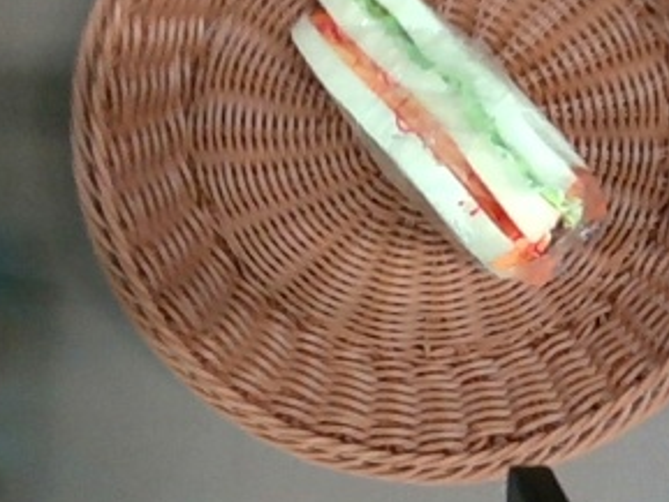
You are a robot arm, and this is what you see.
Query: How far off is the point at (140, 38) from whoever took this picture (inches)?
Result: 14.6 in
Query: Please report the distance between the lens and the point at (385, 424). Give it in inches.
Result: 16.3 in
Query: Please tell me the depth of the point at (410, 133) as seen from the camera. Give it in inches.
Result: 12.5 in
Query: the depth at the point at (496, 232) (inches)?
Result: 11.5 in
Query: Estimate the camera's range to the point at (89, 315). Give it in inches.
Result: 18.0 in
